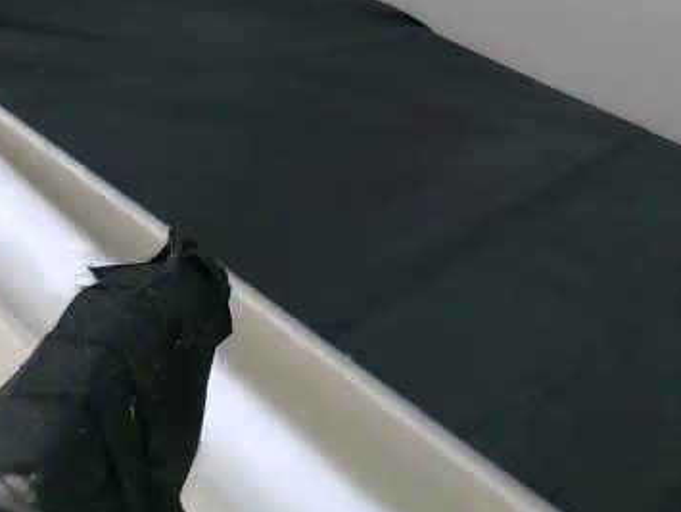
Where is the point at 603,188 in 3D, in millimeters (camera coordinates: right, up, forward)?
(155, 39, 445)

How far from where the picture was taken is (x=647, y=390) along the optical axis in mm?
291

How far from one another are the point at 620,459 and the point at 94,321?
0.221 metres

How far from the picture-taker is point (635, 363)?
11.96 inches

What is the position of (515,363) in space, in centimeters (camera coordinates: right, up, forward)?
(6.6, -4.1, 29.2)

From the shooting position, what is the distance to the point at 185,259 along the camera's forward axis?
0.094m

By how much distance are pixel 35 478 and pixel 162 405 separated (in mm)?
21

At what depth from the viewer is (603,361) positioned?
30.2cm

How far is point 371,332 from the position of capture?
29.2cm

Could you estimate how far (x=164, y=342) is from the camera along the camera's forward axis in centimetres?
8.3

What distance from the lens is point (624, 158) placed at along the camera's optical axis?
19.32 inches

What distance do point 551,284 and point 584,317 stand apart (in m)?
0.024

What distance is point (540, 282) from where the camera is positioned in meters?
0.342

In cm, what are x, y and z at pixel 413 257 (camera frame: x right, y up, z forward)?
(3.3, -0.1, 34.2)

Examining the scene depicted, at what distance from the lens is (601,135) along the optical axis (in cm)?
51.6
